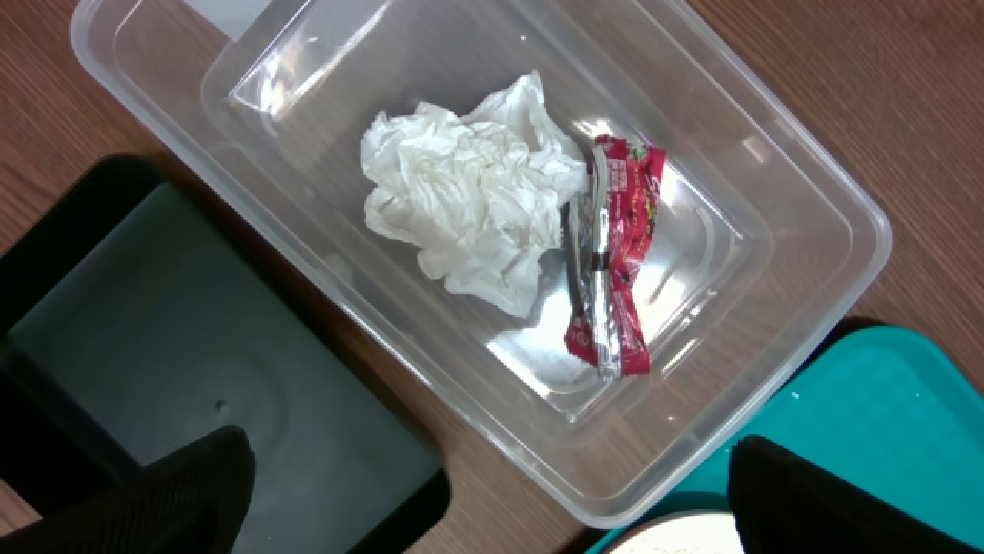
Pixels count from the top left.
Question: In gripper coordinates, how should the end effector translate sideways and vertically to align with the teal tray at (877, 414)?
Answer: Right by 25.1 cm / down by 15.1 cm.

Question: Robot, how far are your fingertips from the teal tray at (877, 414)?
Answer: 34.4 cm.

